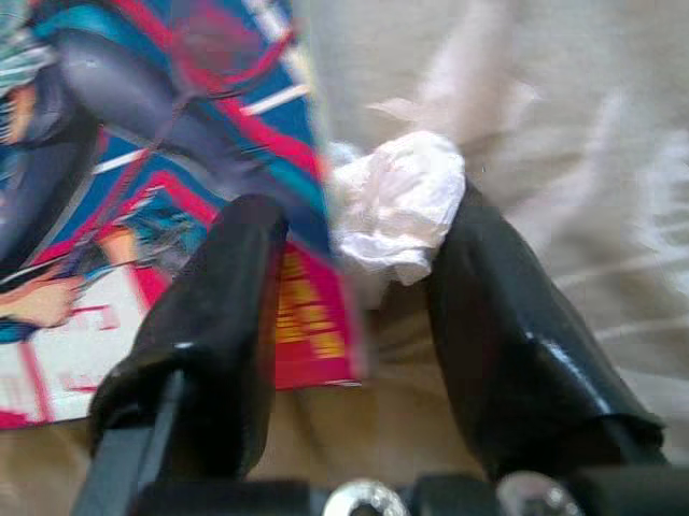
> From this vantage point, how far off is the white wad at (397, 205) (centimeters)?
7.9 centimeters
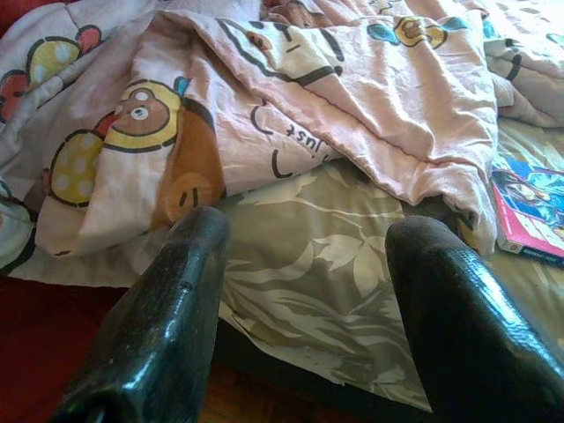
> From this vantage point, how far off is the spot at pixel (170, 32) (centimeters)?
36.1 centimeters
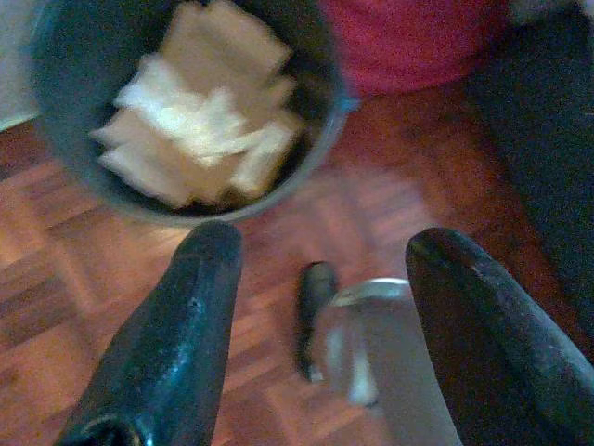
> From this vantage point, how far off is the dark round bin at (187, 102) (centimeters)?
48.6 centimeters
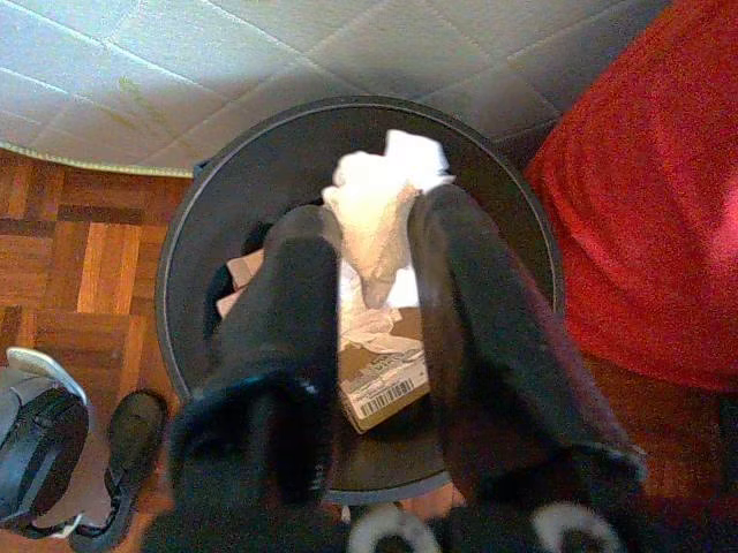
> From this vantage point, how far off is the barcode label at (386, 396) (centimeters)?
41.7 centimeters
